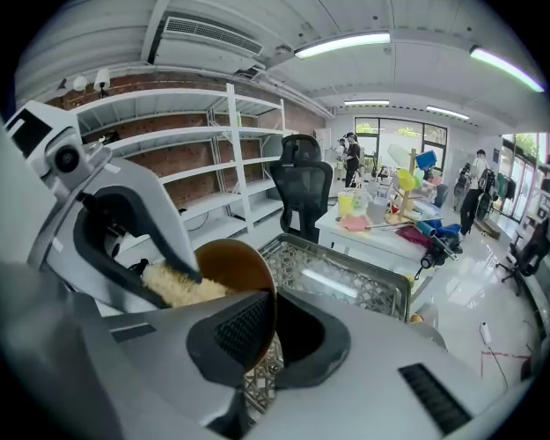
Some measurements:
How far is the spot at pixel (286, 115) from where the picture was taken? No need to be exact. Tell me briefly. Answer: I'd estimate 104 inches.
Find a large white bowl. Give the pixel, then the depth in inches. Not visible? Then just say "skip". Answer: skip
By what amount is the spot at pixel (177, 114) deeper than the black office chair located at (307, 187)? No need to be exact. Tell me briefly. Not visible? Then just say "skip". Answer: 15 inches farther.
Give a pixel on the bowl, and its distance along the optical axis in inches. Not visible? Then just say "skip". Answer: (228, 269), 5 inches
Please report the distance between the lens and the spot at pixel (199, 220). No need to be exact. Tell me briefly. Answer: Depth: 71 inches.
